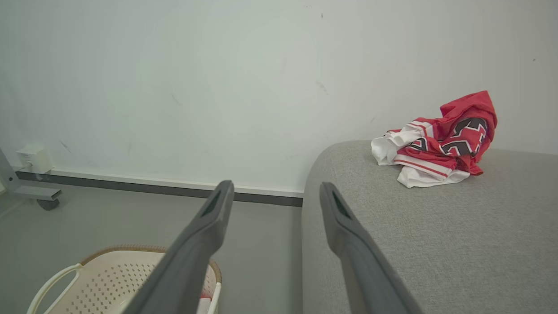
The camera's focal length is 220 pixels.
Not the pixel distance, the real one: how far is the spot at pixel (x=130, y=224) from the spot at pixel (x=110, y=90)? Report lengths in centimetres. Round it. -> The actual distance between the spot at pixel (x=130, y=224) and the spot at pixel (x=110, y=90) is close to 43 centimetres.
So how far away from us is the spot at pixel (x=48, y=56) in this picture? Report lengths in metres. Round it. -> In camera coordinates, the spot at pixel (x=48, y=56) has a depth of 0.63 metres.
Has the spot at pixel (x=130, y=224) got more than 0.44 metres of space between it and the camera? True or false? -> true
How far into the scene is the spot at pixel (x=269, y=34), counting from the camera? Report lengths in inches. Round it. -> The camera sees the spot at pixel (x=269, y=34) at a depth of 22 inches.
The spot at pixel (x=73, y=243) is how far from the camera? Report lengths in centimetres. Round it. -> The spot at pixel (x=73, y=243) lies at roughly 61 centimetres from the camera.
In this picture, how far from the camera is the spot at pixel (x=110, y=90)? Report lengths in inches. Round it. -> The range from the camera to the spot at pixel (x=110, y=90) is 26 inches.
